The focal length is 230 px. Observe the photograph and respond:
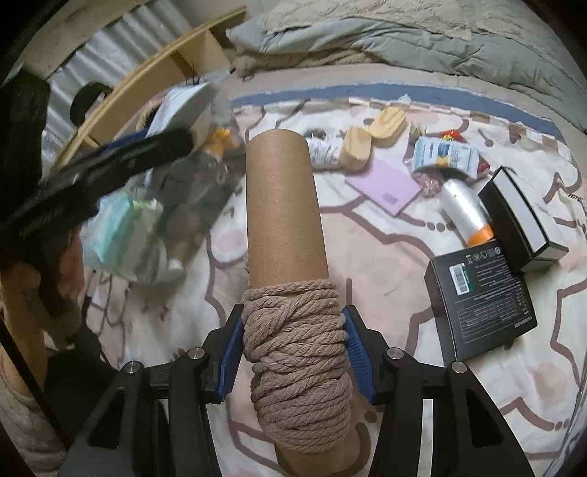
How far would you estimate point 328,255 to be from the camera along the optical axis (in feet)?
0.852

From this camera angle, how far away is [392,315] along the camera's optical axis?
20.4 cm

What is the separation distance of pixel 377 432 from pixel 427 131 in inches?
15.30

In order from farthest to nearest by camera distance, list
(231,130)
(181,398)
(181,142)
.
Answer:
(231,130), (181,142), (181,398)

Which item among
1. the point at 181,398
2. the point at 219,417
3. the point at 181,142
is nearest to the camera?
the point at 181,398

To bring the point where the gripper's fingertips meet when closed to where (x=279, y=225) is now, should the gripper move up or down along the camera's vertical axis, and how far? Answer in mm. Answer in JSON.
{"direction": "up", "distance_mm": 48}

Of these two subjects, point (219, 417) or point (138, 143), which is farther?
point (219, 417)

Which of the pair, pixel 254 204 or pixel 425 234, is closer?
pixel 254 204

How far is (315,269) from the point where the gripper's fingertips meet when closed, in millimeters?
43

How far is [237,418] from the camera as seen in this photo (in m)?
0.208

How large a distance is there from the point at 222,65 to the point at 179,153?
1098mm

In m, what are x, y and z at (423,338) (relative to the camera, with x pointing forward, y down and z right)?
(0.181, 0.084, 0.123)

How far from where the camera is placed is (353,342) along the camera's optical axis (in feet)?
0.282

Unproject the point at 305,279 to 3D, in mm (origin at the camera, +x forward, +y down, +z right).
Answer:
(94, 12, 4)

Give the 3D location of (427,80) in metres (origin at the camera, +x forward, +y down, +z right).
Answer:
(0.337, -0.388, 0.301)

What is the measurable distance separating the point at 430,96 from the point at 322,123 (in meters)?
0.227

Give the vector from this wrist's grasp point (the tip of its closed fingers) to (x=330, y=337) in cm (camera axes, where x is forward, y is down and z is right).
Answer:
(-4.7, -0.3, 1.3)

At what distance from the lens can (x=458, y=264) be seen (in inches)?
6.31

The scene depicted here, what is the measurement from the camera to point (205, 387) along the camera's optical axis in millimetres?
61

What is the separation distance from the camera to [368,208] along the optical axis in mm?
265

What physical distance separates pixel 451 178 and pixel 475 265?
112 millimetres

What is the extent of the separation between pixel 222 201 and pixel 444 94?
1.596 feet

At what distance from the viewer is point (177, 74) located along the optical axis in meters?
0.758

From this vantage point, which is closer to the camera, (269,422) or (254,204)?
(269,422)

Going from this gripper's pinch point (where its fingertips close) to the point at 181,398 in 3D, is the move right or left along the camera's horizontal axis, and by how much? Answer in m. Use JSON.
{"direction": "left", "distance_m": 0.035}

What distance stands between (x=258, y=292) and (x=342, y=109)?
0.395m

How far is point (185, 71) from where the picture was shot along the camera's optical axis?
2.569 feet
